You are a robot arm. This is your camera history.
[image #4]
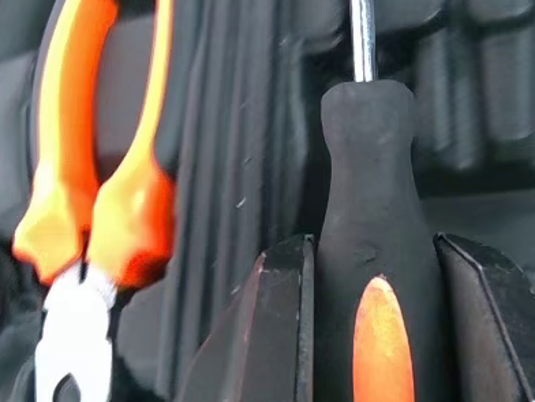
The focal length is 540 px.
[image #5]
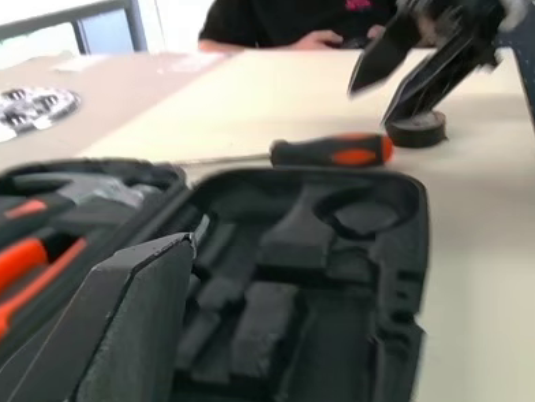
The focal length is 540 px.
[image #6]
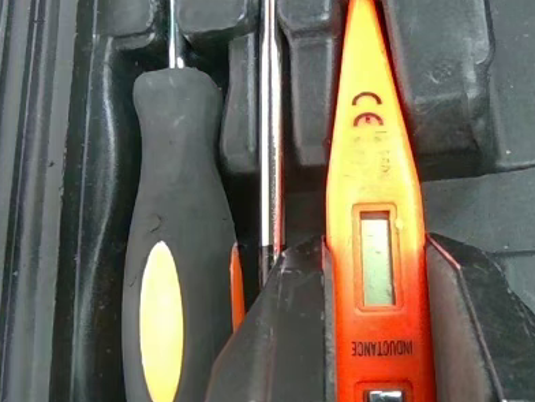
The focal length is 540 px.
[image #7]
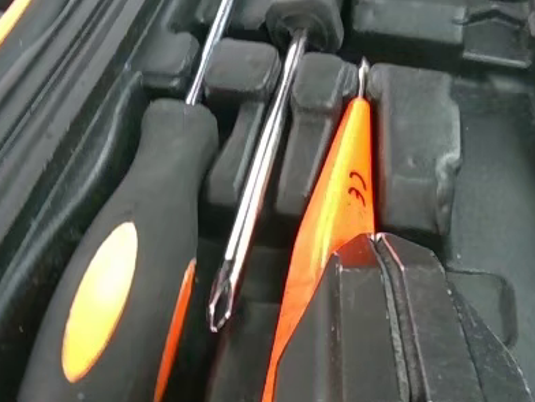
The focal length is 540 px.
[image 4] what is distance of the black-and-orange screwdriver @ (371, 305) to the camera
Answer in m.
0.077
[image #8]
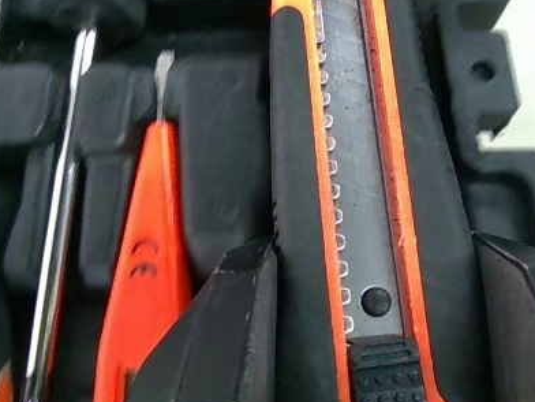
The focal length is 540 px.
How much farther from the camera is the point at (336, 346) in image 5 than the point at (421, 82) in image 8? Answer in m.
0.112
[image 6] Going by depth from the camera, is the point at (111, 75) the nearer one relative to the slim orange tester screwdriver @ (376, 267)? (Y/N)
N
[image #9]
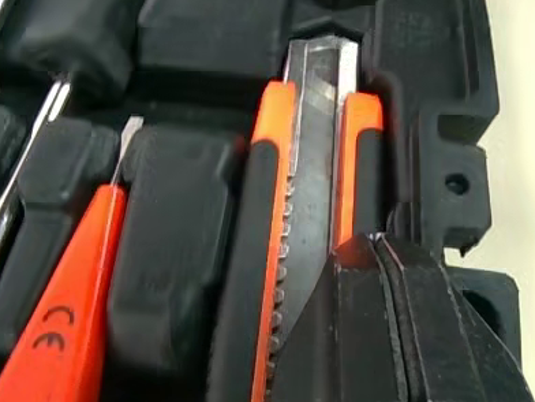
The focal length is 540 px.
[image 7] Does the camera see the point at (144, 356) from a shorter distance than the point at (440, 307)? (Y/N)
N
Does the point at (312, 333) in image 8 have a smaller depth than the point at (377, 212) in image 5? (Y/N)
Y
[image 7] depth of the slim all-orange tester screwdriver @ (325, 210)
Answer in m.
0.104
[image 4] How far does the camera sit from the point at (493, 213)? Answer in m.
0.105
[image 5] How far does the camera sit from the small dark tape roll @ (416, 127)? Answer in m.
0.405
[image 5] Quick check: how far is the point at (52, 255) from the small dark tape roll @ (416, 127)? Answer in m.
0.265
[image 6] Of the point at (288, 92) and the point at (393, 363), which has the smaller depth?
point at (393, 363)
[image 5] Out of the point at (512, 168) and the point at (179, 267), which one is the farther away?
point at (512, 168)
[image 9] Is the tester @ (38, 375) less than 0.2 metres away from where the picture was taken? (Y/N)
Y
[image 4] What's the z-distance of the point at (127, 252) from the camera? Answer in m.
0.124
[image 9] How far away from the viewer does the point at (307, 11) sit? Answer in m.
0.144
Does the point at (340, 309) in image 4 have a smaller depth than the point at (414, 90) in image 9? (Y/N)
Y
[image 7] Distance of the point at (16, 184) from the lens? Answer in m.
0.113
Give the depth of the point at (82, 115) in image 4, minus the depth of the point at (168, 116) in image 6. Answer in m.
0.029
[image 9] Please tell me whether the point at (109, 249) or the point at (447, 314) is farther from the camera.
point at (109, 249)
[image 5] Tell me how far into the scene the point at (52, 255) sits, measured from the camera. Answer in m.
0.302
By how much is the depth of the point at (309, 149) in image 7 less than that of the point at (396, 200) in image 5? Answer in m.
0.169
